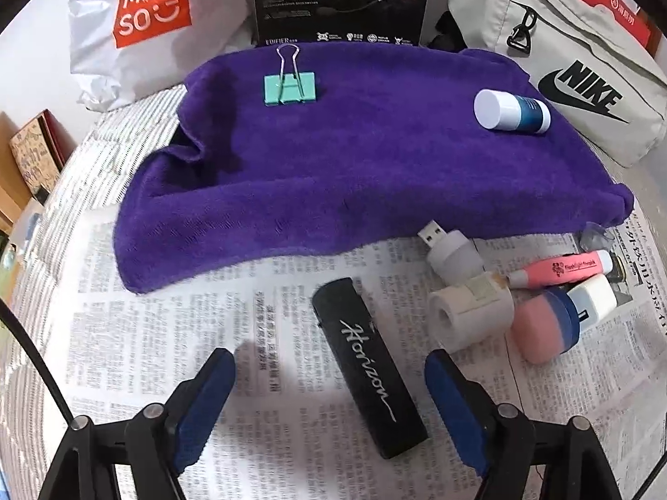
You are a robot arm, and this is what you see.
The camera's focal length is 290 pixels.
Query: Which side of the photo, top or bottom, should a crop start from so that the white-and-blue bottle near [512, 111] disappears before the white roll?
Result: Top
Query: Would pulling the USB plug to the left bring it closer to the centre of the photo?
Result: Yes
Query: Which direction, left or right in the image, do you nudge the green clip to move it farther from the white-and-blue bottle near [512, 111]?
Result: Left
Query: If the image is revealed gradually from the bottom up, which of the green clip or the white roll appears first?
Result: The white roll
